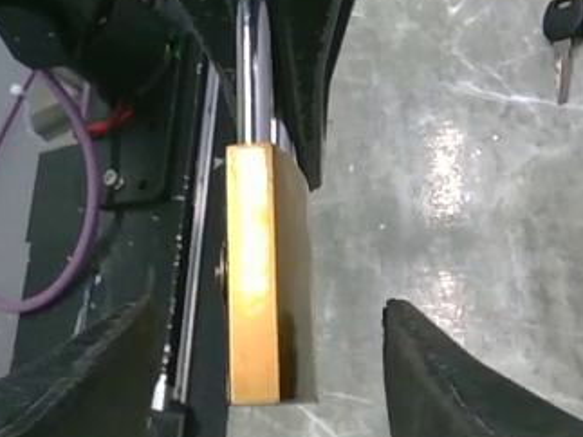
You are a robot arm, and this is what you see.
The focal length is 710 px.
**Question:** Let me know the depth of the surface at column 410, row 158. (Unit: cm) Leave out the unit.
**Answer:** 36.6

**Question:** What's the depth to the surface at column 27, row 425? (Unit: cm) Leave out the unit.
**Answer:** 8.3

**Question:** Depth of the surface at column 271, row 123 from the viewer? (Unit: cm) Leave out the unit.
**Answer:** 13.8

**Question:** Checking: how far is the surface at column 35, row 179 from my camera right now? (Unit: cm) Leave out the unit.
**Answer:** 48.5

**Question:** Tell me how far it is between the surface at column 410, row 158 and the surface at column 35, row 179. (Unit: cm) Leave out the unit.
**Answer:** 26.5

**Question:** Can you tell how far the surface at column 143, row 250 is from the camera? (Unit: cm) Leave out the unit.
**Answer:** 42.5

